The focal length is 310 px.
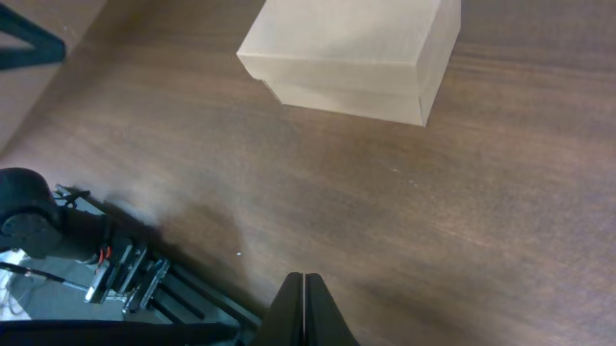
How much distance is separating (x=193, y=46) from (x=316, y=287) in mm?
598

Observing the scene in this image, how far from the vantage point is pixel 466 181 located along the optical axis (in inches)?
11.50

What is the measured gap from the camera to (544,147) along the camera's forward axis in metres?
0.275

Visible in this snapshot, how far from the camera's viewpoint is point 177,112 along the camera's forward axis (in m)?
0.516

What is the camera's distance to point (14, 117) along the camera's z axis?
2.481 feet

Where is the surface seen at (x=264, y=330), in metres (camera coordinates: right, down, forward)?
(-0.008, 0.030, 0.060)

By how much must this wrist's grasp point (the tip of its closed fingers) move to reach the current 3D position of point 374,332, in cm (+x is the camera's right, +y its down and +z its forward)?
(6.2, 10.7, 18.1)

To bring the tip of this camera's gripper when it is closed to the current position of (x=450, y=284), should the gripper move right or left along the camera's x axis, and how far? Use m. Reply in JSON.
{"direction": "right", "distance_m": 0.125}

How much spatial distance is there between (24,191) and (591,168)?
1.761ft

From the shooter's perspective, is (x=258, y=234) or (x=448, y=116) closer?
(x=448, y=116)

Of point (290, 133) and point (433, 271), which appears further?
point (290, 133)

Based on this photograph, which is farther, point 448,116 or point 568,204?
point 448,116

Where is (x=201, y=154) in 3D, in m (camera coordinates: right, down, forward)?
(-0.150, -0.026, 0.454)

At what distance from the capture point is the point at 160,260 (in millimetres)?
380

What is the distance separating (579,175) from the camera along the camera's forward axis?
0.257 meters

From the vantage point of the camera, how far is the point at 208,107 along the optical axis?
489 millimetres

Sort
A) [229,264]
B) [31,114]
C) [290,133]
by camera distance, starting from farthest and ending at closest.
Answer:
[31,114]
[290,133]
[229,264]

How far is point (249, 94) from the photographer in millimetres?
462

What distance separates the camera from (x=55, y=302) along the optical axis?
454mm

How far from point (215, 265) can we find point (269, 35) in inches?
10.62

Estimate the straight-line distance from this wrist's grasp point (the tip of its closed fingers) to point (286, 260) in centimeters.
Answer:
25.0

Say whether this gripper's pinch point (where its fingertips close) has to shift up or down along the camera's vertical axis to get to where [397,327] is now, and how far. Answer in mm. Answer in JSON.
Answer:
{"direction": "down", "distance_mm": 100}

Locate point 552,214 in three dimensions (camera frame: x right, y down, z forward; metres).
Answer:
(0.204, 0.035, 0.254)

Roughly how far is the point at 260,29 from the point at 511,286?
1.123ft

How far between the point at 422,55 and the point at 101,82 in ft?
2.260

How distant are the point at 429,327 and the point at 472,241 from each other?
8.1 centimetres

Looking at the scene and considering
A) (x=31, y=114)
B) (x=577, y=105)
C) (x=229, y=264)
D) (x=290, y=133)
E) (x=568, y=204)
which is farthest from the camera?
(x=31, y=114)
